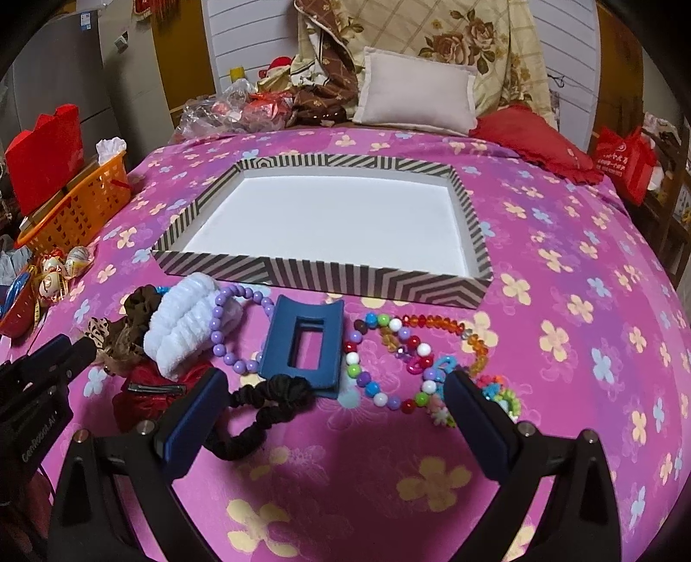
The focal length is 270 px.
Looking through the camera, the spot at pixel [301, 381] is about 5.6 inches away.
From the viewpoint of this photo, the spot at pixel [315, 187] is 13.6 inches away.
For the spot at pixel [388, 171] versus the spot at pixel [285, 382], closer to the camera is the spot at pixel [285, 382].
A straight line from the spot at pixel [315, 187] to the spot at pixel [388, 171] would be 4.3 inches long.
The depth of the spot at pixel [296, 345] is 7.7 inches.
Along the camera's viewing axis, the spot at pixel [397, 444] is 5.6 inches out.
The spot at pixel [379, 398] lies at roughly 6.2 inches from the camera.
